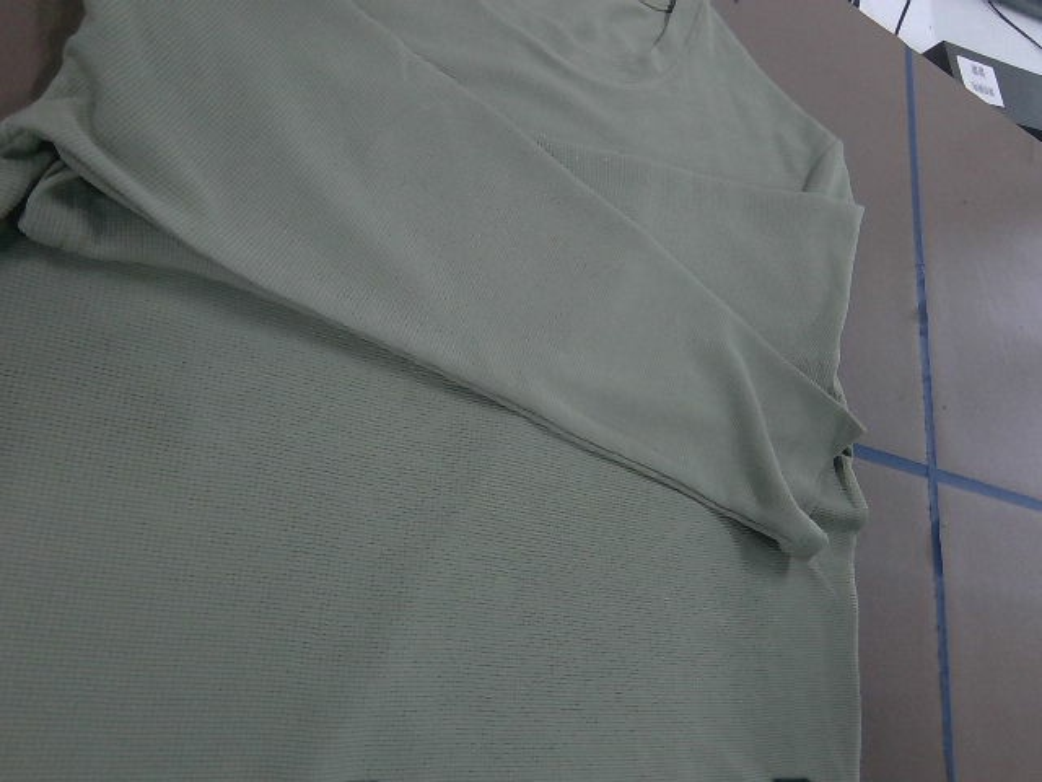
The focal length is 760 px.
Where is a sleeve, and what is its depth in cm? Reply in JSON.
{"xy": [272, 131], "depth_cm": 35.2}
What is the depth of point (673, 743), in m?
0.397
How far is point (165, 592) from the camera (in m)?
0.289
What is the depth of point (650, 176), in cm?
47.5
